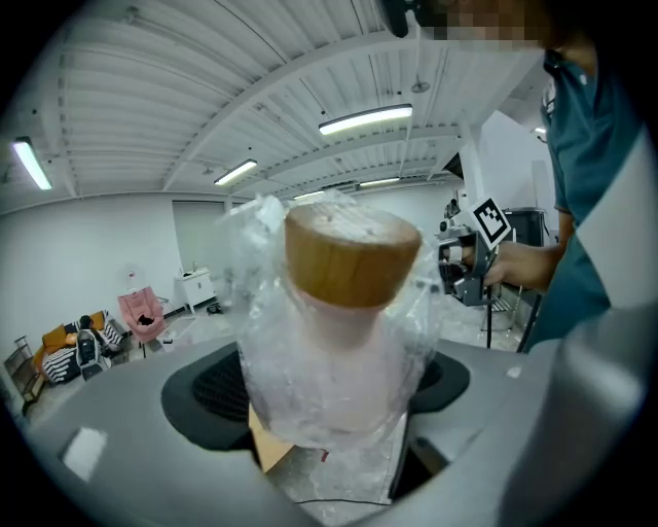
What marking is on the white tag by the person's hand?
It has a black and white square pattern, like a fiducial marker.
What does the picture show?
A plastic-wrapped object with a round wooden top is close to the camera in a large white room, with a person in a teal shirt standing at the right.
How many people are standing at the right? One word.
One
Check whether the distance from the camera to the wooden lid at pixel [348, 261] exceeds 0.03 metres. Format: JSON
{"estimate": true}
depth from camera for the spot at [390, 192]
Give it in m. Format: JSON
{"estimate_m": 5.40}
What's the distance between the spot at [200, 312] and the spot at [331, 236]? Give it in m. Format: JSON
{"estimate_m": 3.75}
